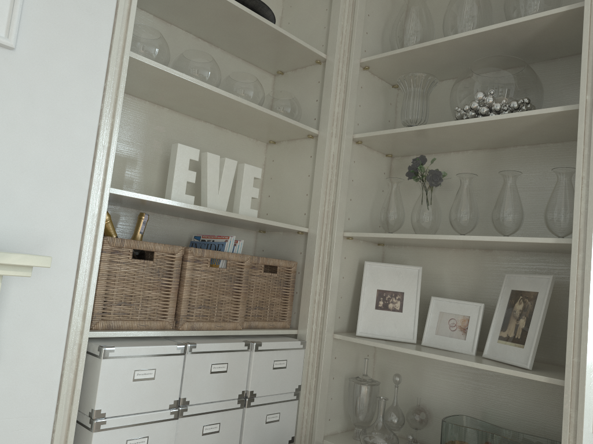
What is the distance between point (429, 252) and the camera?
2.17m

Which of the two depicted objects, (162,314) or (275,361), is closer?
(162,314)

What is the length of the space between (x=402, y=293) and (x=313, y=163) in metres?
0.64

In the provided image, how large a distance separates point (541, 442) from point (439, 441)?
44 centimetres

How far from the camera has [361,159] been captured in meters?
2.20

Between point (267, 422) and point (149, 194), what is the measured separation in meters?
0.94

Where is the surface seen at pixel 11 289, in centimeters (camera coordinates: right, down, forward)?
(-69, 16, 124)

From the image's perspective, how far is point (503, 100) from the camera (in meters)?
1.75

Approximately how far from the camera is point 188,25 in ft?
6.50

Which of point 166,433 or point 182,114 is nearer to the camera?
point 166,433

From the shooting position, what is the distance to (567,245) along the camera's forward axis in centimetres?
157

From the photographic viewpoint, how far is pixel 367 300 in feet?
6.78

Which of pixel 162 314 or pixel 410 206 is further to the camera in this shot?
pixel 410 206

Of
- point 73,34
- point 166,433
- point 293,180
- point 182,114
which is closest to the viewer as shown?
point 73,34

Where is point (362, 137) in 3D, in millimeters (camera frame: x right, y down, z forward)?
(270, -345, 2090)

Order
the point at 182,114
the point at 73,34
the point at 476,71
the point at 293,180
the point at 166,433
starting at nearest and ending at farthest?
the point at 73,34
the point at 166,433
the point at 476,71
the point at 182,114
the point at 293,180

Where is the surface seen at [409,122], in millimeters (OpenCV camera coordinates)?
(457, -403, 2083)

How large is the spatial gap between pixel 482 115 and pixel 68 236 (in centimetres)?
139

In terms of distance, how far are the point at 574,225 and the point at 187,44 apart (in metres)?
1.53

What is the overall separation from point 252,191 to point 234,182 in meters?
0.27

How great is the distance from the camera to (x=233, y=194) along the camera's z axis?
2.22m

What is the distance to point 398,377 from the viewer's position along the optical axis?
2.06 m

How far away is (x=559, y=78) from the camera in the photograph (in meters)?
1.91
